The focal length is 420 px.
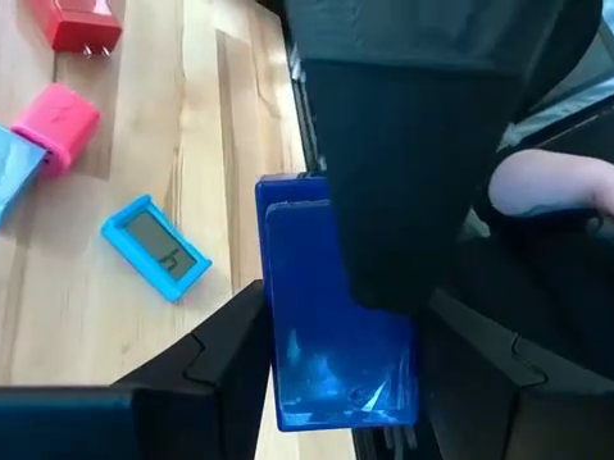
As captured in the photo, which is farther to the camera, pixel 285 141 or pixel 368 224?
pixel 285 141

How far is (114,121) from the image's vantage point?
291mm

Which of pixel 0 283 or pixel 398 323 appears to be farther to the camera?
pixel 0 283

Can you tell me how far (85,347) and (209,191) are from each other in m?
0.15

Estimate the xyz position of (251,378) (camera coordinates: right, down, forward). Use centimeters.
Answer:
(-1.1, 2.9, 8.1)

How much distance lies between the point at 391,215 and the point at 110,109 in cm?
29.0

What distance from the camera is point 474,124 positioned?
0.05 m

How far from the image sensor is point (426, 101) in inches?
2.07

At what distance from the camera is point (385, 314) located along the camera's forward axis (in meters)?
0.09

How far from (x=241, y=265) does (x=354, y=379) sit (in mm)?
224

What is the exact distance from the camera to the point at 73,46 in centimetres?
29.0

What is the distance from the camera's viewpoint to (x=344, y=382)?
93 millimetres

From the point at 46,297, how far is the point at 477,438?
221mm

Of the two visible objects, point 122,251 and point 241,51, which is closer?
point 122,251

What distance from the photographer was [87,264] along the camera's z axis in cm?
23.7

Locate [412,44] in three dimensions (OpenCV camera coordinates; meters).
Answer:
(0.013, -0.022, 0.050)

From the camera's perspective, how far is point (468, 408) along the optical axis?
7.3 cm
